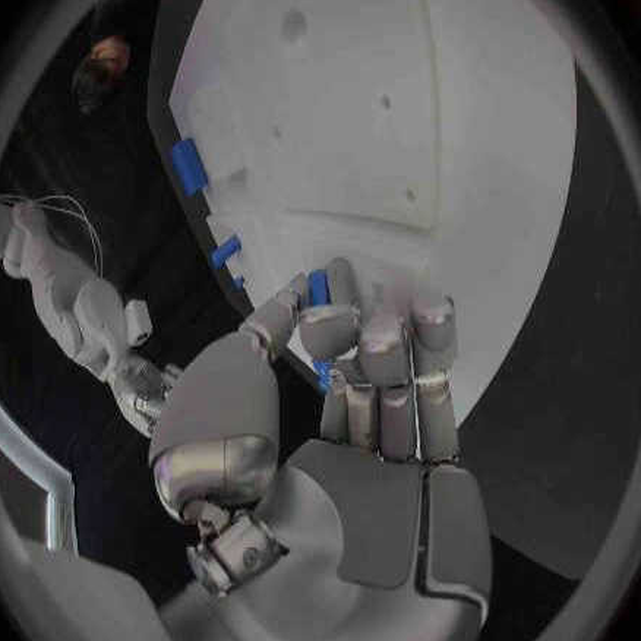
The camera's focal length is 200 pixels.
The actual distance between the spot at (270,160) and the spot at (351,223) is close to 2.6 inches.
The spot at (351,223) appears at a camera distance of 4.1 inches.
Of the spot at (378,161) and the spot at (270,160), the one farther from the camera is the spot at (270,160).
The spot at (378,161) and the spot at (324,109) are 1.3 inches apart.
The distance from the camera to the spot at (303,111) is 3.2 inches.
The depth at the spot at (331,113) is 2.9 inches.
The distance from the camera to the spot at (324,109) is 2.9 inches.
The photo places the spot at (467,299) at a depth of 3.3 inches.
